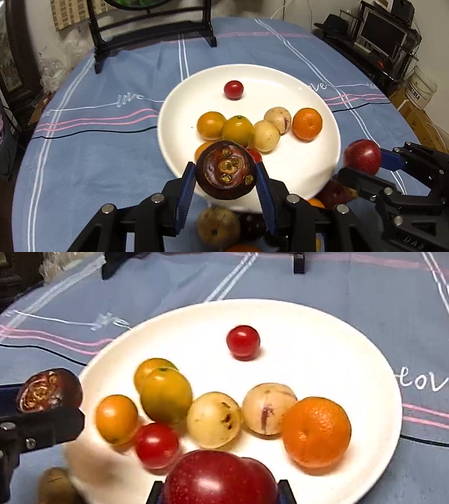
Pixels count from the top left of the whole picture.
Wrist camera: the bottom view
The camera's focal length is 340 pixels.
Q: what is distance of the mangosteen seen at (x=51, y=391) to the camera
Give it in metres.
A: Roughly 0.161 m from the viewpoint.
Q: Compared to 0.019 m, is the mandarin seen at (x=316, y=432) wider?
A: Yes.
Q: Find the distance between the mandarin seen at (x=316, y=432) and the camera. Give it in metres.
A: 0.192 m, roughly.
